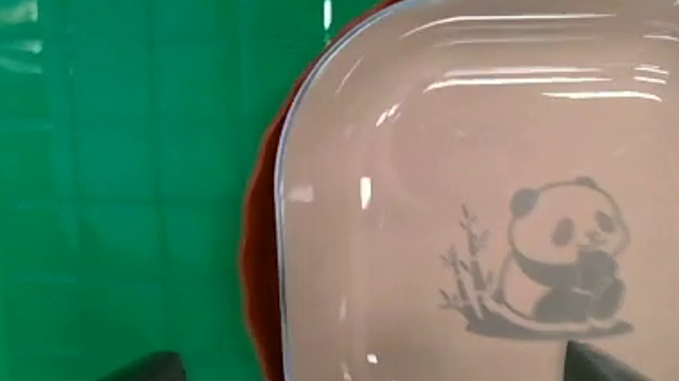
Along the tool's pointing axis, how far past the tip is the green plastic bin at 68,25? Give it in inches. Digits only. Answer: 4.6
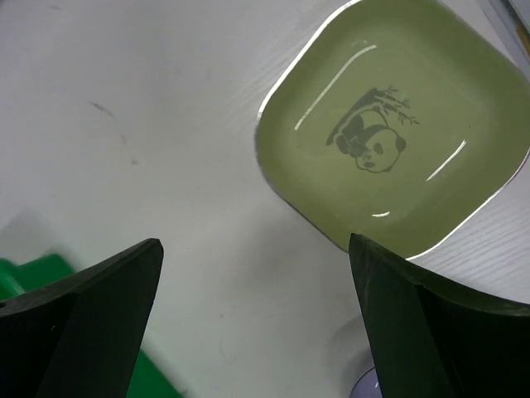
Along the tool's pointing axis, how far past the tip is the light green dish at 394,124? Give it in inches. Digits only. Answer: 4.1
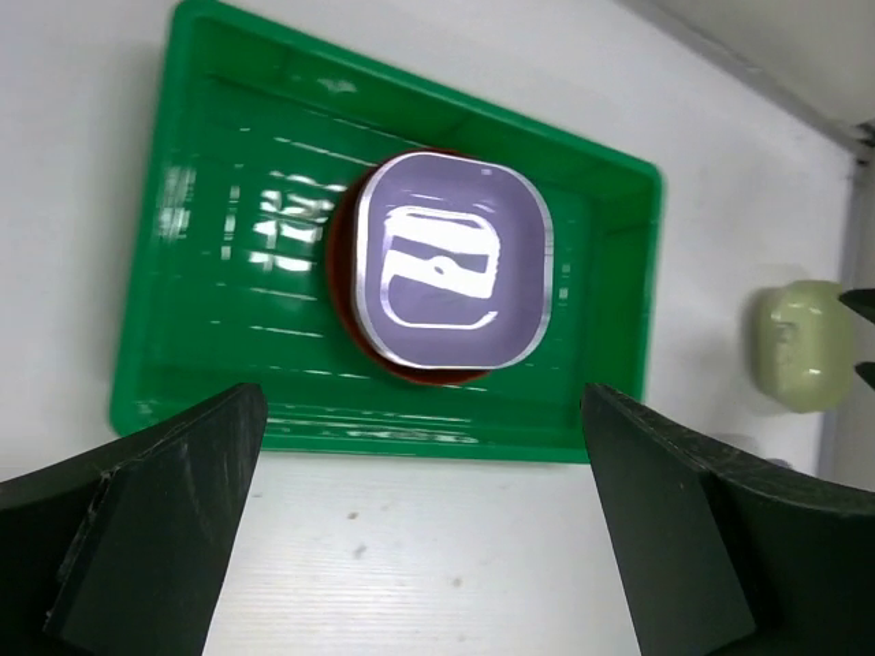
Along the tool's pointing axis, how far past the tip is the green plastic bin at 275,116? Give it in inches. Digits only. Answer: 10.3
